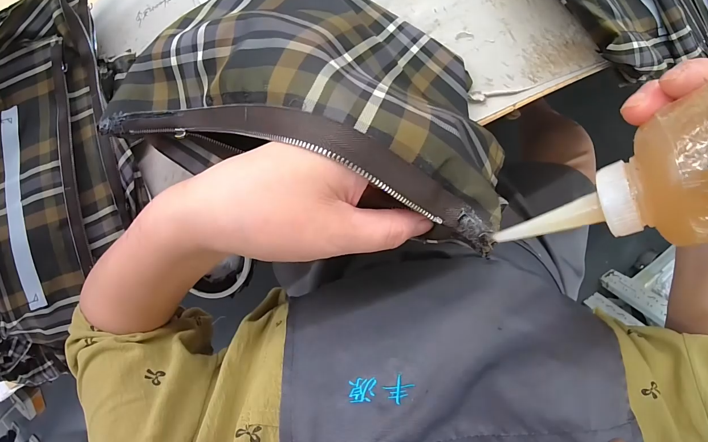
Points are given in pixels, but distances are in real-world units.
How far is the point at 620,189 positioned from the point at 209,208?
0.17m

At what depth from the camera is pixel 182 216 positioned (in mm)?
152

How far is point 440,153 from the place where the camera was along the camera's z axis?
161 mm

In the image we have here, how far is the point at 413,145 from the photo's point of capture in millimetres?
156

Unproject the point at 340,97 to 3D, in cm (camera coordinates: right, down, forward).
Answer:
(-0.7, -5.5, 15.3)

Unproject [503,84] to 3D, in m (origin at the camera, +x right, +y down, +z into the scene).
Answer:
(0.140, -0.130, 0.294)

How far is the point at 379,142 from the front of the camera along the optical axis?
150mm

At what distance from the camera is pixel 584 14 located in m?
0.22

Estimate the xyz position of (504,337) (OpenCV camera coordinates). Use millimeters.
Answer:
(101, 82, 217)

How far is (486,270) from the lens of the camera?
24.3cm

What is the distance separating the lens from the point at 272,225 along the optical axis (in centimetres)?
14.6

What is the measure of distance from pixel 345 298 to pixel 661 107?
0.23 meters

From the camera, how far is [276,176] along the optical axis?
0.476 feet

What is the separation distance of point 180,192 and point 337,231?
82 millimetres

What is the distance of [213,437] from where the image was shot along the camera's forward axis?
0.17 m
